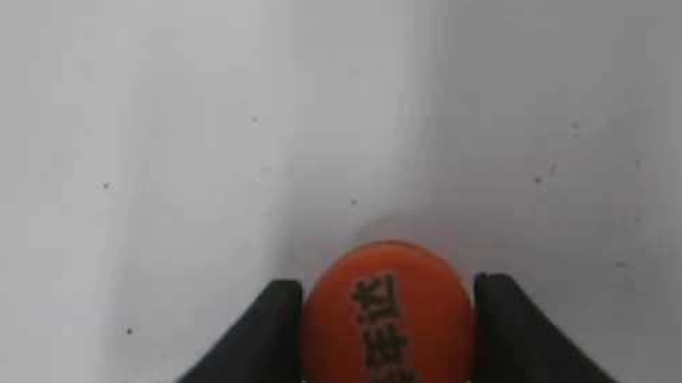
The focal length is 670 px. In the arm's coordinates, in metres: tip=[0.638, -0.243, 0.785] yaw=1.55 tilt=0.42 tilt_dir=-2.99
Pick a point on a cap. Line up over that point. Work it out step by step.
Cap: at (389, 354)
Where the gripper would land: (389, 331)
Offset right in the picture: about 0.001 m
Offset up in the picture: about 0.001 m
Picture right, in the arm's axes = (cos(yaw), sin(yaw)) = (cos(1.55), sin(1.55)) = (0.021, 1.000)
Picture up, in the arm's axes = (-sin(yaw), cos(yaw)) = (-1.000, 0.021)
Move = offset right * picture right + offset up * picture up = 0.001 * (0.021, 1.000) + 0.001 * (-1.000, 0.021) = (-0.001, 0.001) m
Goal = tip + move = (0.638, -0.243) + (-0.001, 0.001) = (0.637, -0.242) m
Distance to move = sqrt((-0.001)^2 + 0.001^2) = 0.001 m
Lined up already (within 0.02 m)? 0.001 < 0.02, so yes
